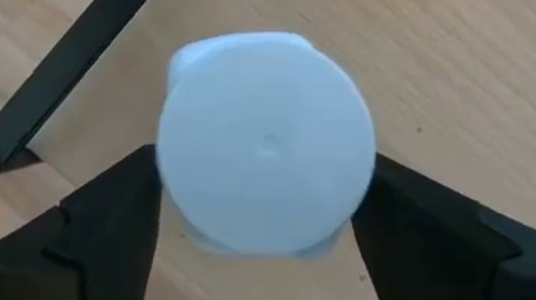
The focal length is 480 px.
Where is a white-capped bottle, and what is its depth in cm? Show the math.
Pixel: (264, 156)
Edges: (265, 31), (265, 255)
Size in the image = 255 - 31 = 224 px
Physical size ~ 3.9 cm
Distance = focal length * physical size / size in the image = 480 * 3.9 / 224 = 8.4 cm
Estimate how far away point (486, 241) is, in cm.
6.2
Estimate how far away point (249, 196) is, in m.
0.081
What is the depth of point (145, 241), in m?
0.089
